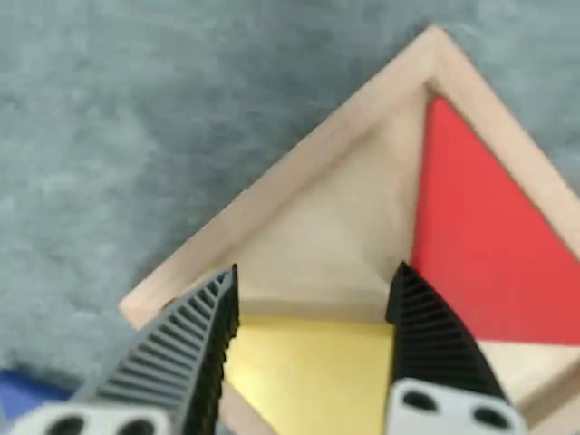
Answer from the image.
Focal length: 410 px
**Question:** What is the distance between the camera and pixel <409, 77>?
**Answer:** Around 0.112 meters

**Question:** What is the distance between the camera and pixel <474, 402>?
**Answer:** Around 0.073 meters

**Question:** What is the distance between the camera and pixel <514, 82>?
**Answer:** Around 0.119 meters

**Question:** What is the distance between the camera and pixel <477, 379>?
**Answer:** Around 0.082 meters

